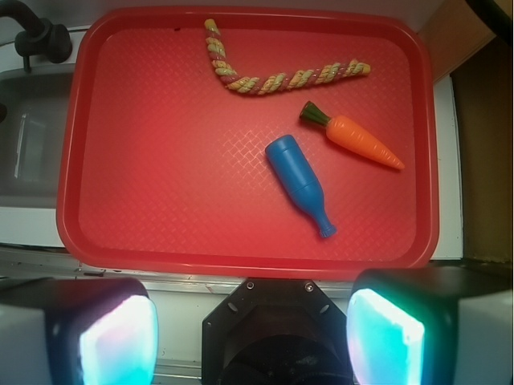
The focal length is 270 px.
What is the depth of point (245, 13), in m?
0.297
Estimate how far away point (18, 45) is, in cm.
28.8
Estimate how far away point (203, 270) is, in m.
0.277
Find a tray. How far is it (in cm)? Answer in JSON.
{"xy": [240, 257], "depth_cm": 28.7}
